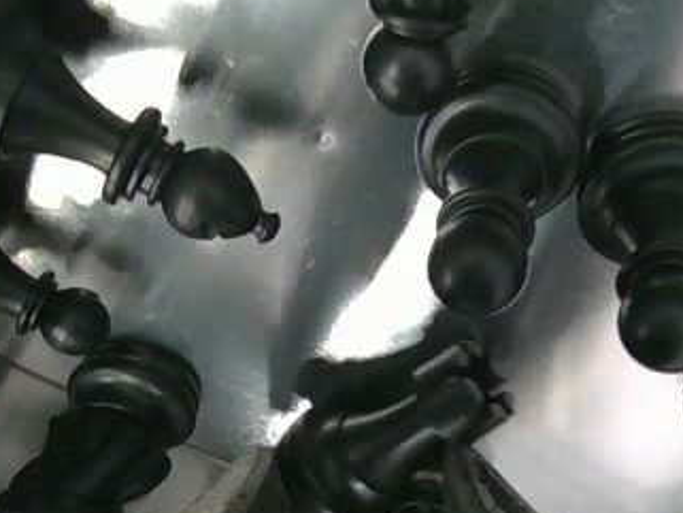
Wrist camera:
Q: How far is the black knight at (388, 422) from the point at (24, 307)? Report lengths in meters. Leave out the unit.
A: 0.060
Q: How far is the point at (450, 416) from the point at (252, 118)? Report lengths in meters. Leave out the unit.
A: 0.053
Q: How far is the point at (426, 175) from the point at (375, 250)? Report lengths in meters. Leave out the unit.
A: 0.023
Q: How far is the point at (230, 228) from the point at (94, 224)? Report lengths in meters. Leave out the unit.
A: 0.035
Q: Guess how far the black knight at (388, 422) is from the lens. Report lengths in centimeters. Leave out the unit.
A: 13.1
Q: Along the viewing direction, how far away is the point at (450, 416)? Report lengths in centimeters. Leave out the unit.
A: 12.7
